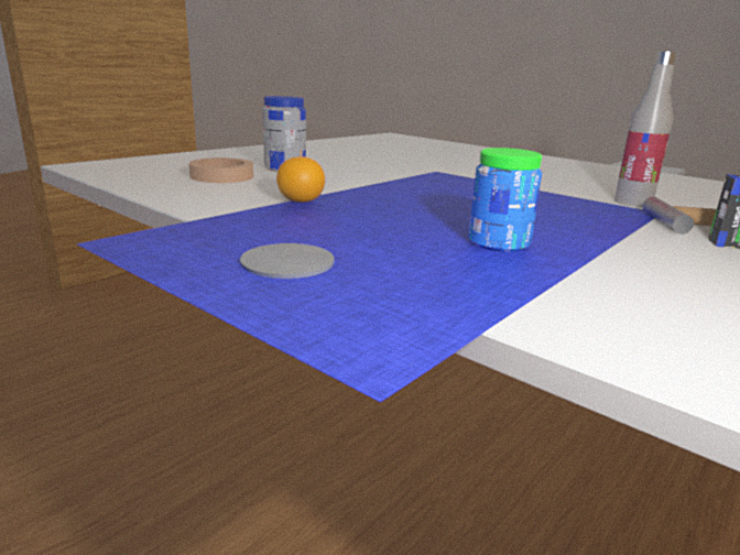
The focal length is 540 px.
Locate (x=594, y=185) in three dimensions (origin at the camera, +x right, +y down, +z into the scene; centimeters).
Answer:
(42.3, -17.4, 101.5)

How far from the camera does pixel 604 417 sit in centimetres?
134.4

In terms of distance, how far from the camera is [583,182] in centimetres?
104.1

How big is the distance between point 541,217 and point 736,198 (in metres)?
0.235

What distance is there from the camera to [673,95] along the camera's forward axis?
8.198 feet

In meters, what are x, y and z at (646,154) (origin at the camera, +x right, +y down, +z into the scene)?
(0.431, -0.191, 0.834)

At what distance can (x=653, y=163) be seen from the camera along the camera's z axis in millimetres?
838

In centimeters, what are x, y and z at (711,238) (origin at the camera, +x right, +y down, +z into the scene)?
(44.1, -5.0, 69.0)

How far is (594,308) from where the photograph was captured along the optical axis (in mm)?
481

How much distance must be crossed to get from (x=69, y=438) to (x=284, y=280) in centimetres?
96.5

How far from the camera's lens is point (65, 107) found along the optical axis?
178.8 centimetres

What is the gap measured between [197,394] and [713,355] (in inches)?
47.76

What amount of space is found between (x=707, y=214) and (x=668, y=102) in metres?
0.188

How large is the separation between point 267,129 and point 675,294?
723mm

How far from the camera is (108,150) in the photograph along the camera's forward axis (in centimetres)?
192.7

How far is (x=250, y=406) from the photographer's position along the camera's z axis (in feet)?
4.375

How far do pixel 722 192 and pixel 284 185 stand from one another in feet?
1.877

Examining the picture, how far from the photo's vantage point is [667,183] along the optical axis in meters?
1.070
